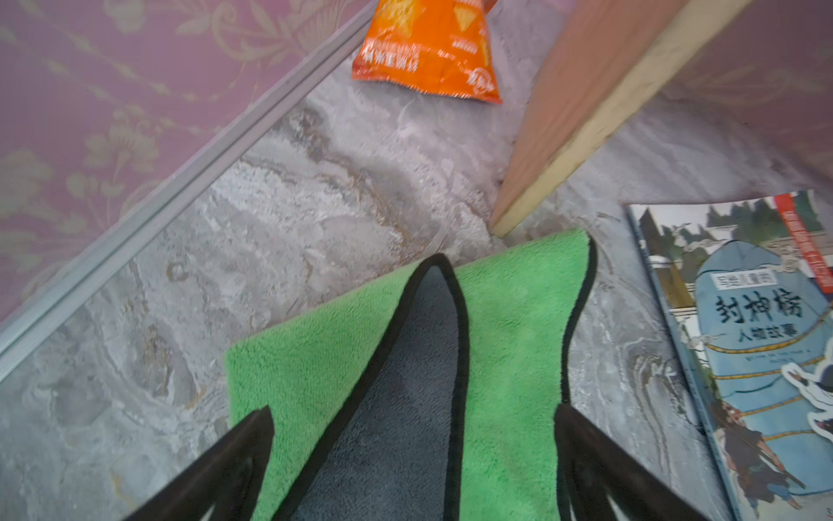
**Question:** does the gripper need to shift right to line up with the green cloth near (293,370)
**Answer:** No

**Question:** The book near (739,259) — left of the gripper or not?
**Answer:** No

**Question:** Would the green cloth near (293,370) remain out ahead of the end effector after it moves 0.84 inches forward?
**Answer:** Yes

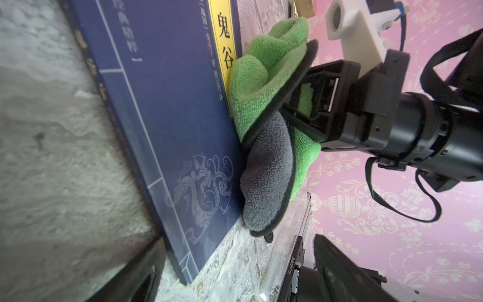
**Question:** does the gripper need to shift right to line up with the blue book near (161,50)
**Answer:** No

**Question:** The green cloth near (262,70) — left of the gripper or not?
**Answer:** No

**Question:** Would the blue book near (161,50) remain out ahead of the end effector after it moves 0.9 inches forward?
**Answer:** Yes

